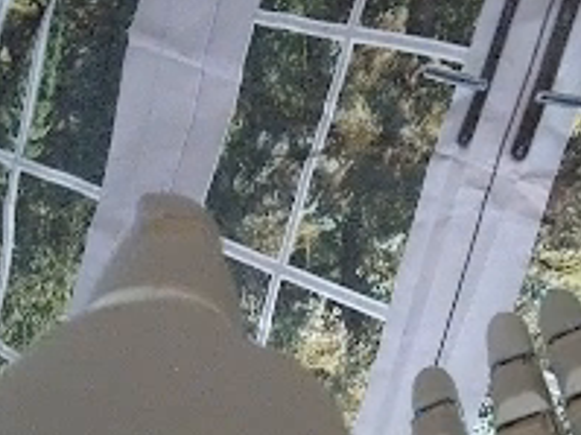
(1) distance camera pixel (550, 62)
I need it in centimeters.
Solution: I'd say 48.4 cm.
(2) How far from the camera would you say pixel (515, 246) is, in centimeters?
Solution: About 46.9 cm from the camera.
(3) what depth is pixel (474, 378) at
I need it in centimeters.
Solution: Maybe 47.0 cm.
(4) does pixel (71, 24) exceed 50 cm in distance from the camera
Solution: yes
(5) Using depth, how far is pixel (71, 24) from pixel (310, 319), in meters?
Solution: roughly 0.448 m
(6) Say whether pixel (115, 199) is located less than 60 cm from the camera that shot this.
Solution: no
